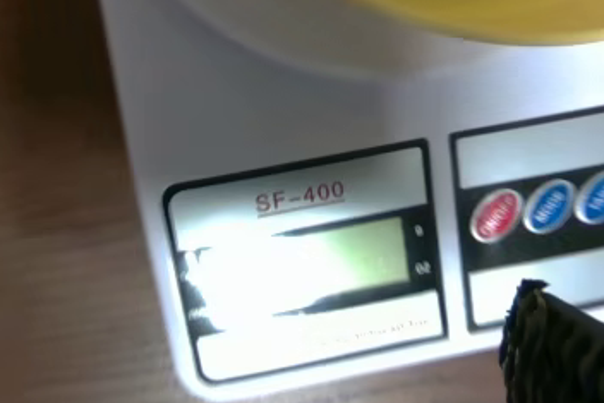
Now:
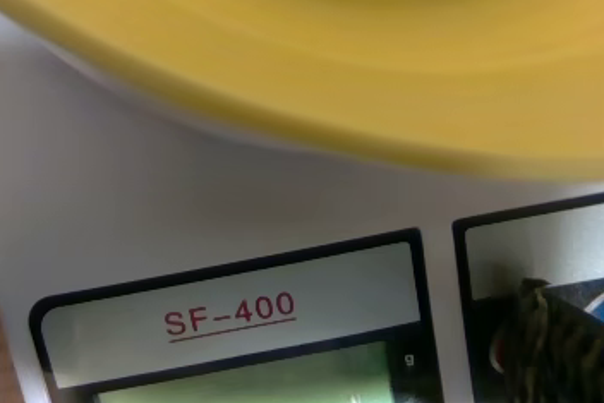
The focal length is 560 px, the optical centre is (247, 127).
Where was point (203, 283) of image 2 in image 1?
[282, 175]
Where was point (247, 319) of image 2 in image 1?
[312, 200]
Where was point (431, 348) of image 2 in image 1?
[433, 223]
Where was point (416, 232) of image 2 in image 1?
[424, 141]
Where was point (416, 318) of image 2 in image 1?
[423, 201]
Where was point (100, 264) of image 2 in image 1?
[212, 161]
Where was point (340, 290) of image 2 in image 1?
[374, 180]
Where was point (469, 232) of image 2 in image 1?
[459, 141]
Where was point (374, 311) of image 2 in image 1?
[396, 195]
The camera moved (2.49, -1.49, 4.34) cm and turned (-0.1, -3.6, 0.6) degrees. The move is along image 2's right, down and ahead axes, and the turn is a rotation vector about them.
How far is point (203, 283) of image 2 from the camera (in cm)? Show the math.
In image 1: (282, 175)
Lens distortion: small
Without the rotation = (282, 175) rotated by (0.1, 3.6, -0.6) degrees = (318, 174)
Parallax in x = 318 - 203 = 115 px
Pixels from centre = 318 - 247 = 71 px
Depth = (focal length × move right - pixels from centre × move ahead) / parallax = (560 × 2.49 - 71 × 4.34) / 115 = (1394.4 - 308.14) / 115 = 1086.26 / 115 = 9.4 cm
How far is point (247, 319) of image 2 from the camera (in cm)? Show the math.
In image 1: (312, 200)
Lens distortion: small
Without the rotation = (312, 200) rotated by (0.1, 3.6, -0.6) degrees = (349, 199)
Parallax in y = 199 - 319 = -120 px
Pixels from centre = 199 - 127 = 72 px
Depth = (focal length × move down - pixels from centre × move ahead) / parallax = (560 × (-1.49) - 72 × 4.34) / (-120) = (-834.4 - 312.48) / (-120) = -1146.88 / (-120) = 9.6 cm
